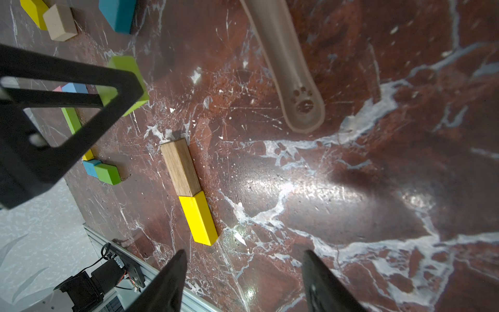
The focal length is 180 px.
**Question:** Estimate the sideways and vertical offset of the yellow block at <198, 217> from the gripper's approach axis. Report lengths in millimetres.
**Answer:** 53 mm to the left / 60 mm down

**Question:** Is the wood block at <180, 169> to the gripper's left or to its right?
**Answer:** Left

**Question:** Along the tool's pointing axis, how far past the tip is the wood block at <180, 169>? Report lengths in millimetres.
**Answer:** ~100 mm

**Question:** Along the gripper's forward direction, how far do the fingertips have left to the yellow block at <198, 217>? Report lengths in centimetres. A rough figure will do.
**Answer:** ~9 cm

